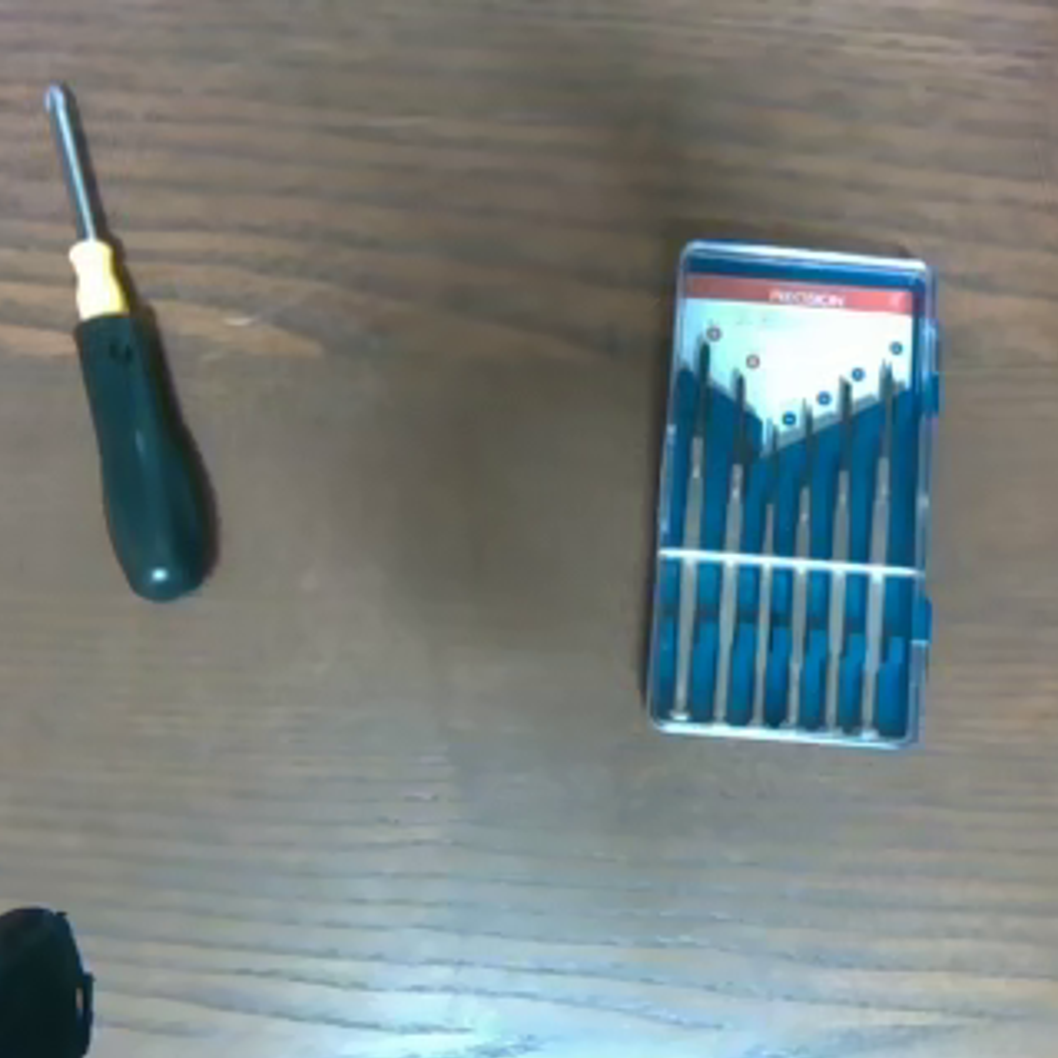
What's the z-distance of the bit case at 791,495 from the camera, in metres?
0.289 metres

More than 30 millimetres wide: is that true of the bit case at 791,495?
yes

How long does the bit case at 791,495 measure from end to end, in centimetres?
13.5 centimetres

